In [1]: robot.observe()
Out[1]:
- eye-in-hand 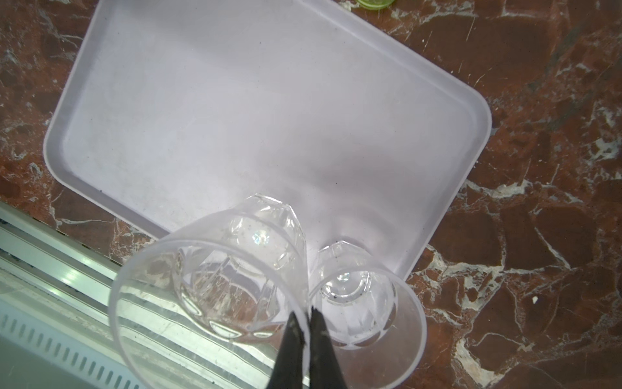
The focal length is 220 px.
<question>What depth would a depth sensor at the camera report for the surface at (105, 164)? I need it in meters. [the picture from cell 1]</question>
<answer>0.232 meters.</answer>
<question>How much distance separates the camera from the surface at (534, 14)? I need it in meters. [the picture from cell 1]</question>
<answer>0.212 meters.</answer>
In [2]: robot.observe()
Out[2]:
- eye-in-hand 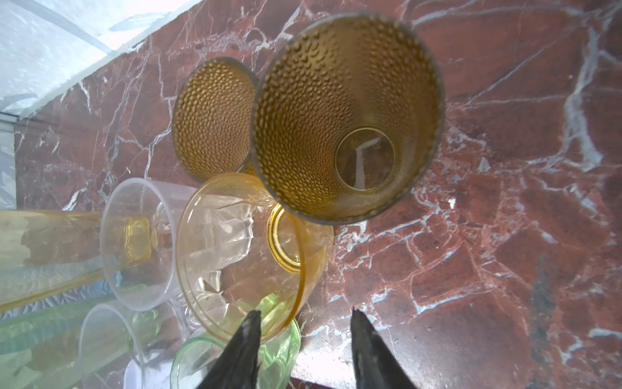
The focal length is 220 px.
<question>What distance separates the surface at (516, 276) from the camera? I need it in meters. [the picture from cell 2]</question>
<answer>0.139 meters.</answer>
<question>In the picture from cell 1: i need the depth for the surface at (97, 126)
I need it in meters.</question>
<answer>0.228 meters.</answer>
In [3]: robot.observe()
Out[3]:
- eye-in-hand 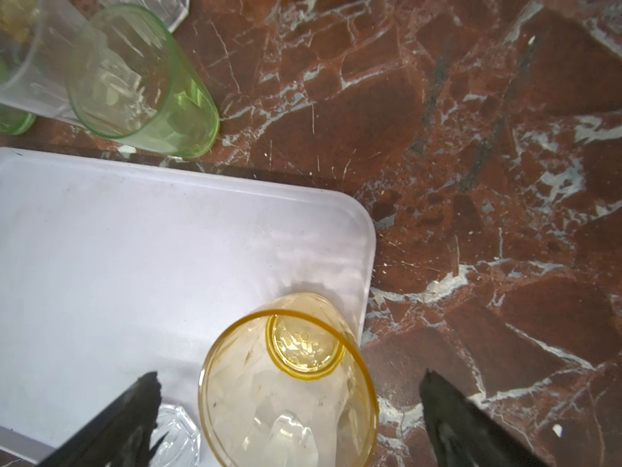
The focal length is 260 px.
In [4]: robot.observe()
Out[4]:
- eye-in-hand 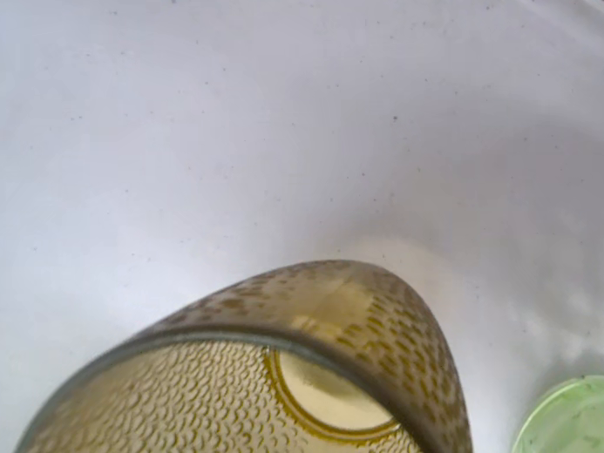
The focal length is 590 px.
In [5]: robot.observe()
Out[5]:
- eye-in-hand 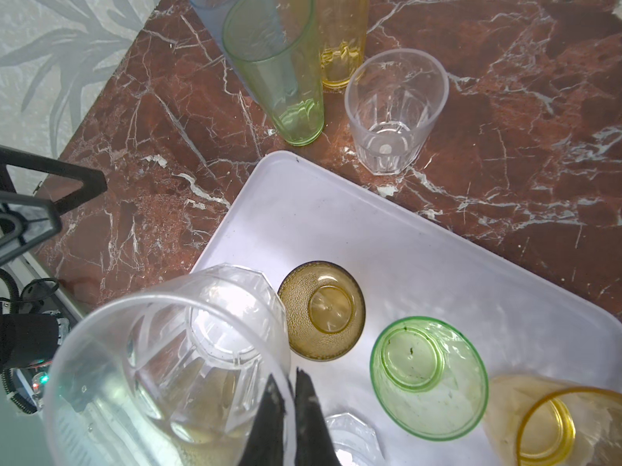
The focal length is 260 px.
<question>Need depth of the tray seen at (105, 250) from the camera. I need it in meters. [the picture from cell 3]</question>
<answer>0.228 meters.</answer>
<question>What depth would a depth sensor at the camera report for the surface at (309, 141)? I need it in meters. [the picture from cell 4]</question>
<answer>0.181 meters.</answer>
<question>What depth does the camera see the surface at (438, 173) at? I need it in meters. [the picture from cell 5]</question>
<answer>0.304 meters.</answer>
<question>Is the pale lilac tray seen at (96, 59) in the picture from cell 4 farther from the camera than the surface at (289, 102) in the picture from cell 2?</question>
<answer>Yes.</answer>
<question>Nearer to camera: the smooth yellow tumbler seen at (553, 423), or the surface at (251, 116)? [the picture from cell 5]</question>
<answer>The smooth yellow tumbler seen at (553, 423).</answer>
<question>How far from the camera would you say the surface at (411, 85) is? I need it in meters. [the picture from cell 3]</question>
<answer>0.205 meters.</answer>
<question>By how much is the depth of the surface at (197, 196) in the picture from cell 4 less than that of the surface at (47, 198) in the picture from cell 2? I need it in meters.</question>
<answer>0.212 meters.</answer>
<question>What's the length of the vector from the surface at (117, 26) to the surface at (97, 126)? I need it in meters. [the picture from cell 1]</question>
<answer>0.095 meters.</answer>
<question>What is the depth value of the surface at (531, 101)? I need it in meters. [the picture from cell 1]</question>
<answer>0.219 meters.</answer>
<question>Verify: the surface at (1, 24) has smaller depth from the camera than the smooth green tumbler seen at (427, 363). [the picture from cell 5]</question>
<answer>No.</answer>
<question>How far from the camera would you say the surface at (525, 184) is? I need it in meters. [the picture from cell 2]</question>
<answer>0.137 meters.</answer>
